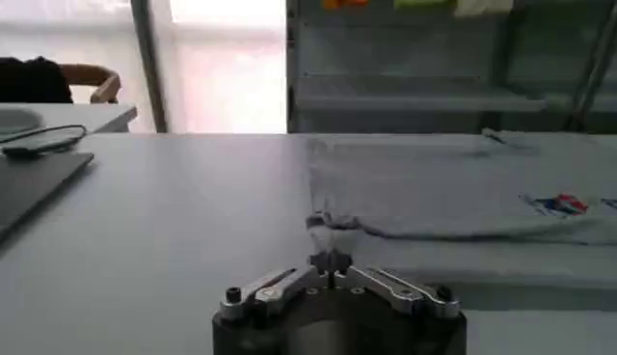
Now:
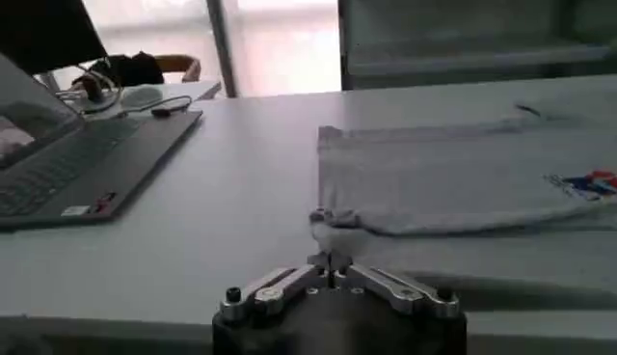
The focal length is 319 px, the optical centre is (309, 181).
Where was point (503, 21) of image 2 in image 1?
[447, 66]
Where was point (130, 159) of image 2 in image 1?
out of view
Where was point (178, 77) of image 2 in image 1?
[88, 92]
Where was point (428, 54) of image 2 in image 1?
[380, 92]
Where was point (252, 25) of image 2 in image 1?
[187, 42]
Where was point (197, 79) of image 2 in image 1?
[113, 97]
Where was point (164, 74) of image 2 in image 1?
[70, 87]
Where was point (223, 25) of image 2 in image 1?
[151, 38]
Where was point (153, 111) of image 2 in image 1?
[8, 151]
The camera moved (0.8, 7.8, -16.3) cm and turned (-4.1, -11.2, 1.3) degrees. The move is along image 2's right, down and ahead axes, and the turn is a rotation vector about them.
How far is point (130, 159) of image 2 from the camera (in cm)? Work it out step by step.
Match in image 1: out of view, so can't triangulate
Estimated depth ~ 47.4 cm
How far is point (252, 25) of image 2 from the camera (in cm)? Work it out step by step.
Match in image 1: (187, 42)
Lens distortion: small
With the camera's turn undone = (187, 42) rotated by (4.1, 11.2, -1.3) degrees = (248, 25)
Parallax in x = 248 - 252 = -4 px, too small to triangulate
Estimated depth ~ 171.6 cm
